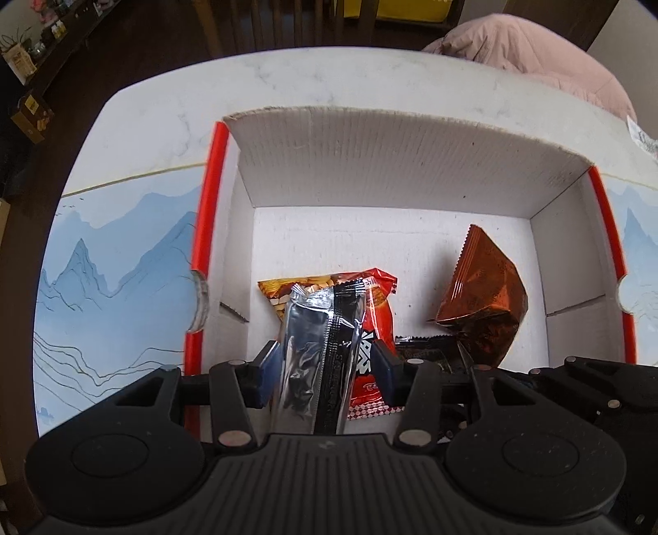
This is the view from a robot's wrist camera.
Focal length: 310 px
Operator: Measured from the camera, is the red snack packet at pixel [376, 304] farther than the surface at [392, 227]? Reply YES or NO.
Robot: NO
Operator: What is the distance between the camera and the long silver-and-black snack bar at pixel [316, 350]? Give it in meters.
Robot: approximately 0.178 m
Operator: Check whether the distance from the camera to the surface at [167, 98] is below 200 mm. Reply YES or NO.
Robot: NO
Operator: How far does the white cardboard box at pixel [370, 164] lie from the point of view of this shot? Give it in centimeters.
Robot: approximately 20.6 cm
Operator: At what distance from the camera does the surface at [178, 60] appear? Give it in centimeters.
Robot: approximately 137.2 cm
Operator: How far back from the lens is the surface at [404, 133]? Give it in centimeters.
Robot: approximately 17.5 cm
